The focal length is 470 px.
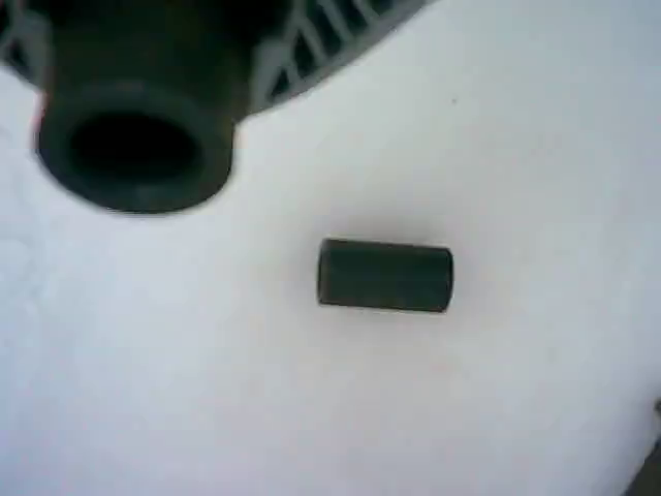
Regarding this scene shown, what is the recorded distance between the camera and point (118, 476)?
25.6cm

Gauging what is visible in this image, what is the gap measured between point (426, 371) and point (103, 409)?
18.5 centimetres

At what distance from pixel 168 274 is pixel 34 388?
0.097 meters

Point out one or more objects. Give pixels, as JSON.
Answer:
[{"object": "black sleeve", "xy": [134, 145]}]

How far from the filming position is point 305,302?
0.285 metres

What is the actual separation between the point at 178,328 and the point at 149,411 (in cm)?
4.8

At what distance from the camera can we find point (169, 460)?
0.258 m

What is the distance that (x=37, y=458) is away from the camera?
0.260m

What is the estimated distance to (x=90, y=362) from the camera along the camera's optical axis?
275mm

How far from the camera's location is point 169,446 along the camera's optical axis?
260 mm

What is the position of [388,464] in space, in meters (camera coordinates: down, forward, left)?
(0.122, 0.257, -0.035)

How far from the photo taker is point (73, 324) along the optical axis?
0.924ft

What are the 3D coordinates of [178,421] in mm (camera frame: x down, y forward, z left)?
(101, 265, 82)

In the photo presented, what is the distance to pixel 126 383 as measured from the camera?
27.1 centimetres

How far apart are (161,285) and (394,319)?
5.63 inches
